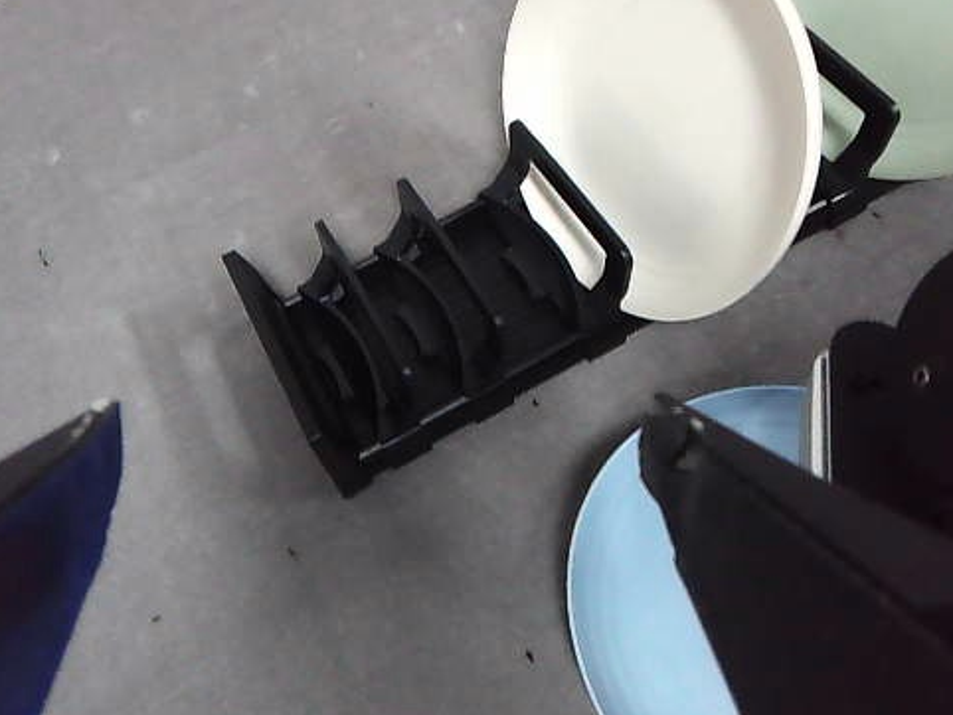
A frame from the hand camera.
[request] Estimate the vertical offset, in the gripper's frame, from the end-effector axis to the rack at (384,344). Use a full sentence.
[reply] For the arm to point straight at the rack at (384,344), its up/down shift in the gripper's frame is 0.121 m down.
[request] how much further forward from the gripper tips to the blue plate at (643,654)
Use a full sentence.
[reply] The approach-axis offset between the TCP and the blue plate is 0.197 m.
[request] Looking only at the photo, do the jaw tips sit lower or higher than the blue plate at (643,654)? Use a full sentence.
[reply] In the photo, the jaw tips appear higher than the blue plate at (643,654).
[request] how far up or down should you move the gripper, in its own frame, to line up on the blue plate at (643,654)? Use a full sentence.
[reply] For the arm to point straight at the blue plate at (643,654), its up/down shift in the gripper's own frame is 0.238 m down.
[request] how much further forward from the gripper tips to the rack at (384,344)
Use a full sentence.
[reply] The approach-axis offset between the TCP and the rack at (384,344) is 0.267 m.
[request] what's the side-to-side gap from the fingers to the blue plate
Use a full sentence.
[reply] I need to move sideways to line up with the blue plate, and the move is 0.115 m right.
